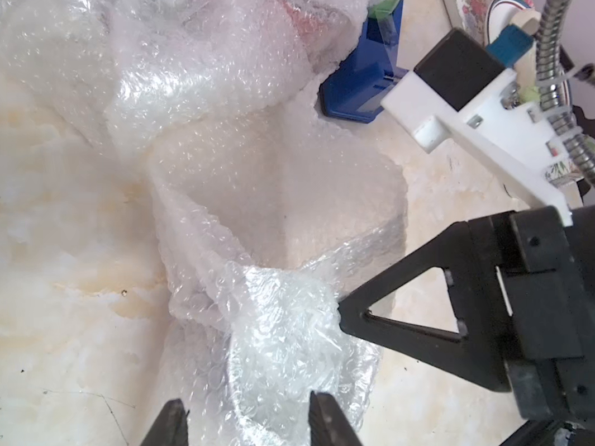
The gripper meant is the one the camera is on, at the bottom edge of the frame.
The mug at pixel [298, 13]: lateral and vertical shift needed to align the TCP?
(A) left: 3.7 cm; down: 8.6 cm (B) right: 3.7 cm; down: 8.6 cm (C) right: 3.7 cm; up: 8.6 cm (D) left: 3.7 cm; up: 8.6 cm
(C)
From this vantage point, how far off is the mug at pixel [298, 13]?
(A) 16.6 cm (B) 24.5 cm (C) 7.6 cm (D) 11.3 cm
(B)
